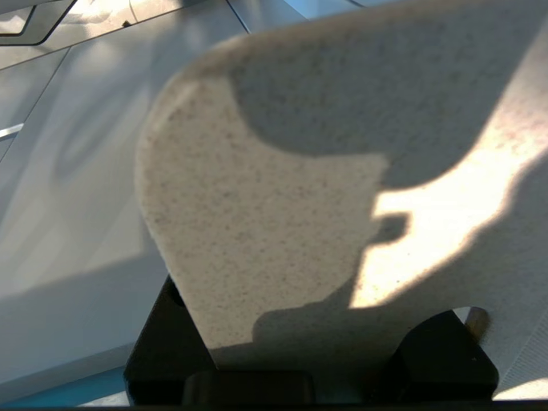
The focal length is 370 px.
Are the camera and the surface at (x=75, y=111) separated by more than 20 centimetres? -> Yes
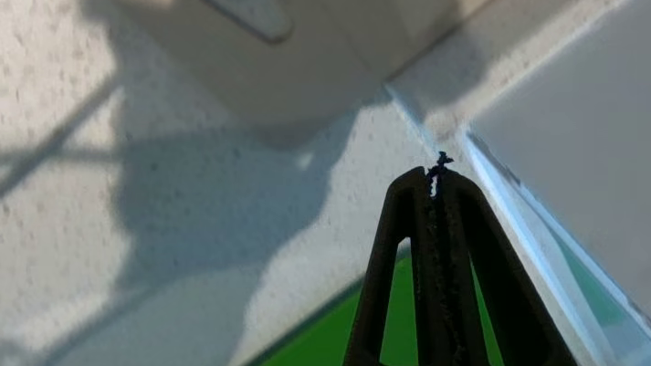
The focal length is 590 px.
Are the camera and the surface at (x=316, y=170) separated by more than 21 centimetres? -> Yes
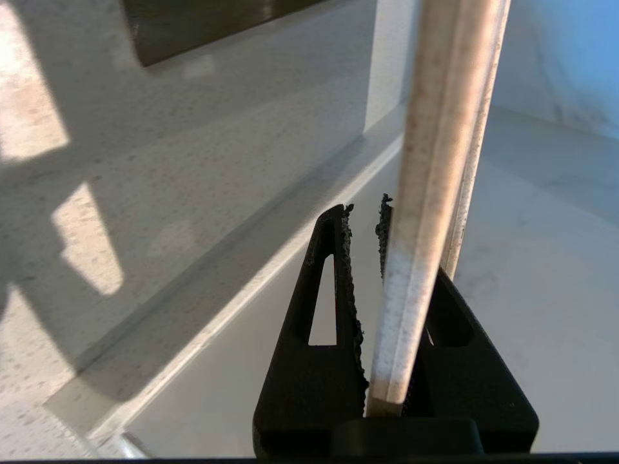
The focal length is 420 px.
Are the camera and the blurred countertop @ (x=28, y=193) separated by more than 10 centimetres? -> Yes
